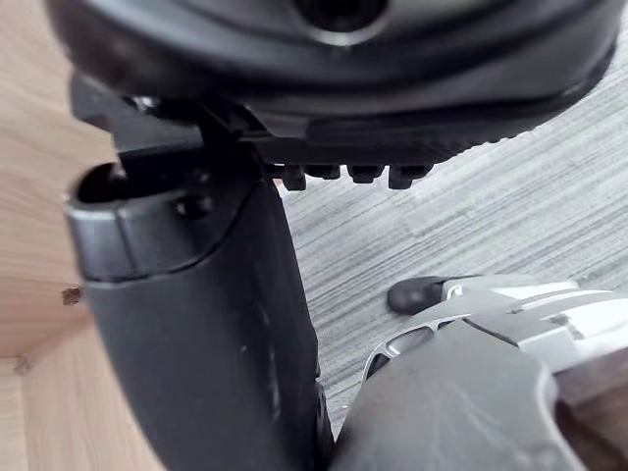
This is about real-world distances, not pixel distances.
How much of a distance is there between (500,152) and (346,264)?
364 mm

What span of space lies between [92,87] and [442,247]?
0.574 metres

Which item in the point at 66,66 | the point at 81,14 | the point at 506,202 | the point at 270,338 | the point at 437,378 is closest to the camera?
the point at 81,14

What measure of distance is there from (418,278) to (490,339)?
0.456 meters

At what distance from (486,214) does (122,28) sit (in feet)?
1.986

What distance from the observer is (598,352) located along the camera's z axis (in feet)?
0.314

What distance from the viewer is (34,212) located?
41.3 centimetres

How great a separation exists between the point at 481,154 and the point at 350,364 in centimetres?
47.5

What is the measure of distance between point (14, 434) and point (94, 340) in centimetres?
25.9

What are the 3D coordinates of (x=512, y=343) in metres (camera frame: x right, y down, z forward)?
(0.067, 0.036, 0.103)

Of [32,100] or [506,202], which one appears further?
[506,202]

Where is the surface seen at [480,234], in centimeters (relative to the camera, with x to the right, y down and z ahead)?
(29.0, -1.5, 54.0)

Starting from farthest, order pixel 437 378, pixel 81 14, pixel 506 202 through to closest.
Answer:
pixel 506 202
pixel 437 378
pixel 81 14

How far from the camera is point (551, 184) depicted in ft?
1.718

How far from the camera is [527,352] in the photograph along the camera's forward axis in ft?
0.317

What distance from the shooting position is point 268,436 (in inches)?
2.65

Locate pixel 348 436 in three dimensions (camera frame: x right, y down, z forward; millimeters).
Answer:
(9, 67, 102)

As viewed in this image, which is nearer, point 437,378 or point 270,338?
point 270,338

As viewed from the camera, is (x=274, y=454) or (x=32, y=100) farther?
(x=32, y=100)

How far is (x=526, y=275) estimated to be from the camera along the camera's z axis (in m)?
0.505

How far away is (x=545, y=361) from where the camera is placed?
0.093 meters

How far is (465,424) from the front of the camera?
0.082m

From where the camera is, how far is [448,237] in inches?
21.86
